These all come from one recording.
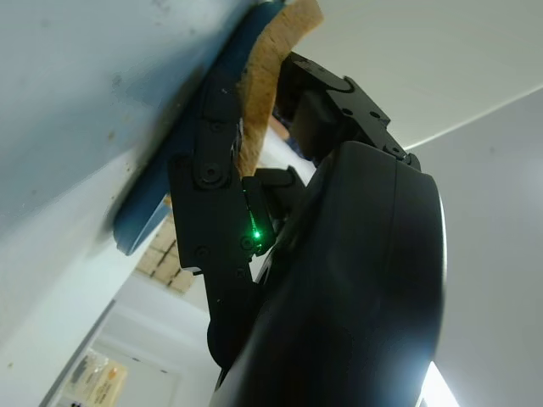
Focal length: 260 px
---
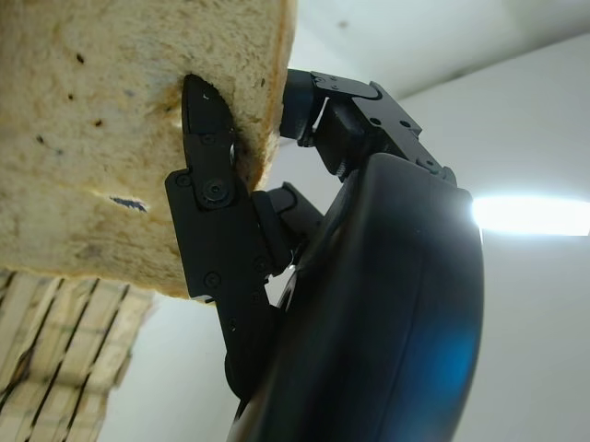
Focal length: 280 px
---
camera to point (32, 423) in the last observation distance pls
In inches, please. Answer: 88.6 inches
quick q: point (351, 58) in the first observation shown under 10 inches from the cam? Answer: Yes
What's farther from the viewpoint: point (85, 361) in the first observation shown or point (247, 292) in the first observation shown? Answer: Point (85, 361) in the first observation shown
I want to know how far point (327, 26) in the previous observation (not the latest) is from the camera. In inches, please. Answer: 6.9 inches
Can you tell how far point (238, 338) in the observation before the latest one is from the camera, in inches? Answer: 2.7 inches
